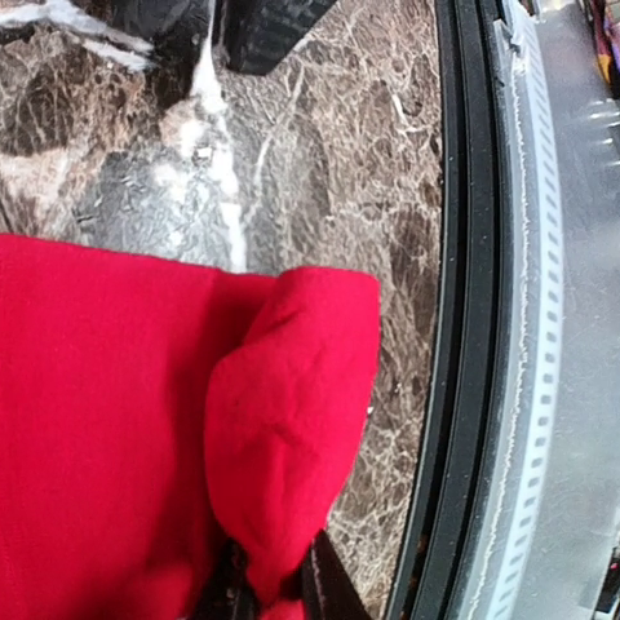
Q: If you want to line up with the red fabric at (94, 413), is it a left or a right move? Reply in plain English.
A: To reach the red fabric at (94, 413), the hand has to go left.
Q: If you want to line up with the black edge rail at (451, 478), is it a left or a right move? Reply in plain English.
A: To reach the black edge rail at (451, 478), the hand has to go right.
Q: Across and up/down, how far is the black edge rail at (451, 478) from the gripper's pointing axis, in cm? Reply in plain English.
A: The sideways and vertical offset from the gripper's axis to the black edge rail at (451, 478) is 6.7 centimeters right and 3.4 centimeters down.
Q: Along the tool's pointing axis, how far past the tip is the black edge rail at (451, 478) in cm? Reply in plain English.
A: Depth-wise, along the approach, the black edge rail at (451, 478) lies in front of the fingers by 4.9 centimeters.
